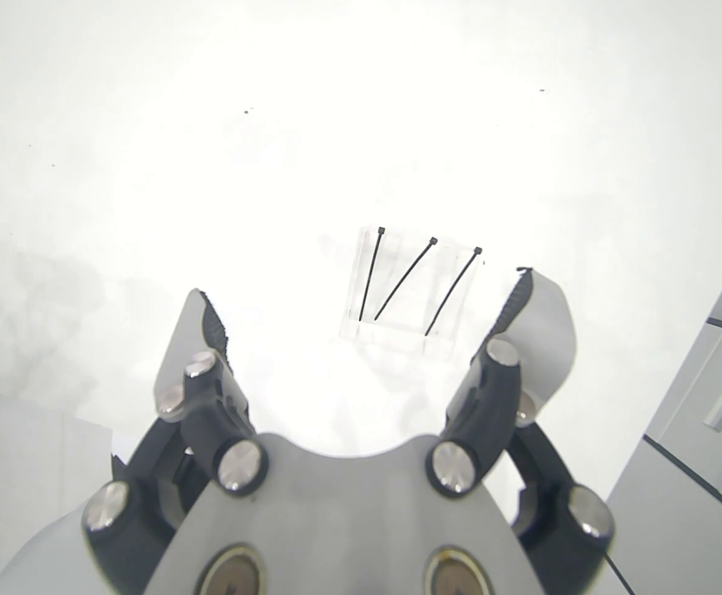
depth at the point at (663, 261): 22cm.
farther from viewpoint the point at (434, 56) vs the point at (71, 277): The point at (71, 277).
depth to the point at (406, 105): 21cm.
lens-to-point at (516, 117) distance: 20cm.
